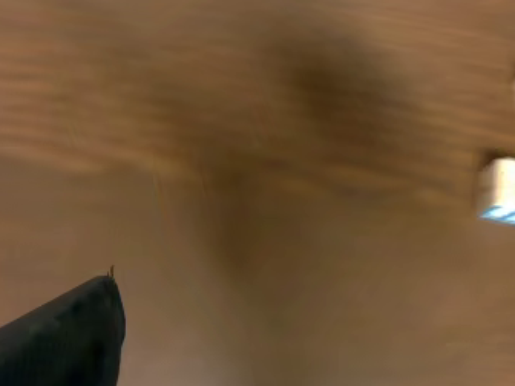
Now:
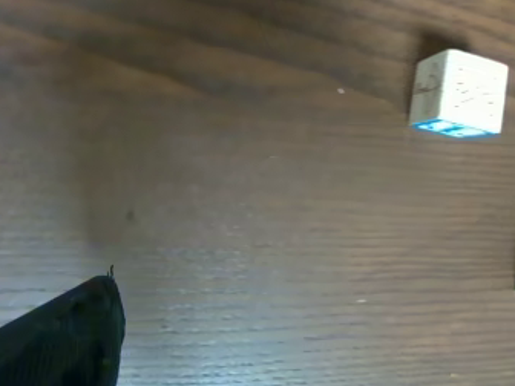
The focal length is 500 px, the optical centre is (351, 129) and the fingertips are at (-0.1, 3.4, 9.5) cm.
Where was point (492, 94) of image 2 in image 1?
out of view
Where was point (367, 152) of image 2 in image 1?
[446, 235]
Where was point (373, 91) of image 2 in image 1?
[448, 192]
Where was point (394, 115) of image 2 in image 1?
[465, 209]
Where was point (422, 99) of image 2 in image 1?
[484, 196]
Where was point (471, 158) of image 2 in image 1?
out of view
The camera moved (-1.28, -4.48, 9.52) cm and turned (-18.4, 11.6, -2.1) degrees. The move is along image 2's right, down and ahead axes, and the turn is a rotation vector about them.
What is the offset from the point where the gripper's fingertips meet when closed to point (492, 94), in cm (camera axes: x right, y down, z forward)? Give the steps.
Same point in image 1: out of view, so can't triangulate
Depth ≈ 20.9 cm
Right of the camera = (x - centre x) * depth / focal length = (492 - 351) * 20.9 / 500 = 5.9 cm
Down from the camera = (y - centre y) * depth / focal length = (94 - 129) * 20.9 / 500 = -1.5 cm
From the fingertips = (right, down, depth) - fingertips = (5.9, -1.5, 20.9) - (-0.1, 3.4, 9.5) = (6.0, -4.9, 11.4) cm
Between the fingers? no
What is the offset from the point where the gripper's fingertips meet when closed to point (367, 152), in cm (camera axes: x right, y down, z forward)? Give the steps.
Same point in image 1: (446, 235)
Lens distortion: small
Corrected for the turn = (446, 235) rotated by (18.4, -11.6, 2.1) degrees = (341, 73)
Disparity in y = 73 - 152 = -79 px
Pixels from centre = 73 - 129 = -56 px
Depth = (focal length * move down - pixels from centre * move ahead) / disparity = (500 * (-4.48) - (-56) * 9.52) / (-79) = (-2240 - (-533.12)) / (-79) = -1706.88 / (-79) = 21.6 cm
Right of the camera = (x - centre x) * depth / focal length = (367 - 351) * 21.6 / 500 = 0.7 cm
Down from the camera = (y - centre y) * depth / focal length = (152 - 129) * 21.6 / 500 = 1.0 cm
From the fingertips = (right, down, depth) - fingertips = (0.7, 1.0, 21.6) - (-0.1, 3.4, 9.5) = (0.8, -2.4, 12.1) cm
Between the fingers? no
